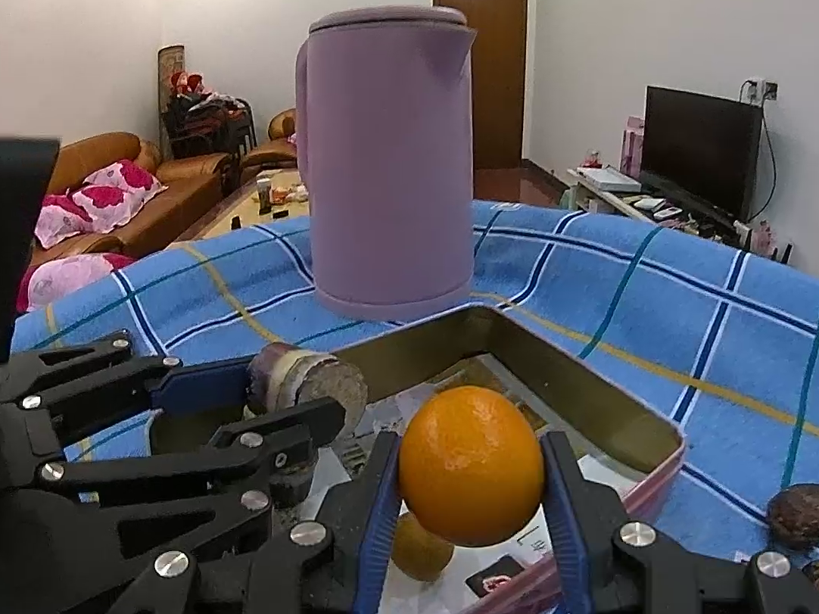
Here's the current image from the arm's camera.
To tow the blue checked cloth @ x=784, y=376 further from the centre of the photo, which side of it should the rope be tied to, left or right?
right
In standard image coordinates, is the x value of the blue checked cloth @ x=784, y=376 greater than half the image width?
yes
